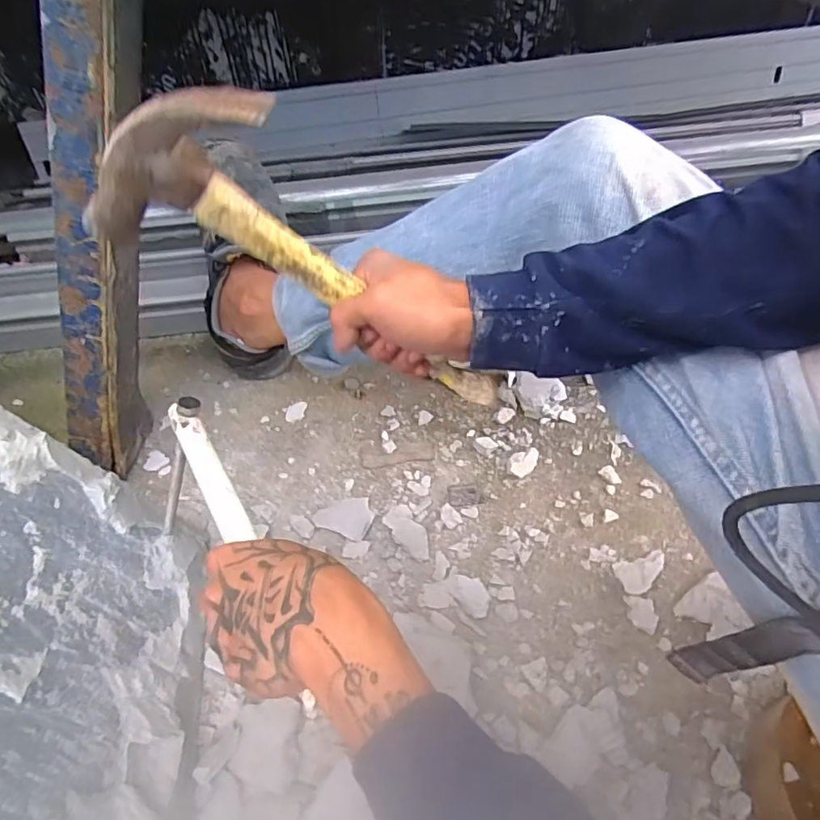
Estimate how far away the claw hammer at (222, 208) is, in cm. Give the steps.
Edges: (229, 88), (488, 407)
Actual span across the line of sight ≈ 25.4 cm
Span in pixels = √((488 − 229)² + (407 − 88)²) = 411 px
Focal length ≈ 570 px
Distance = focal length × actual span / span in pixels = 570 × 25.4 / 411 = 35.2 cm
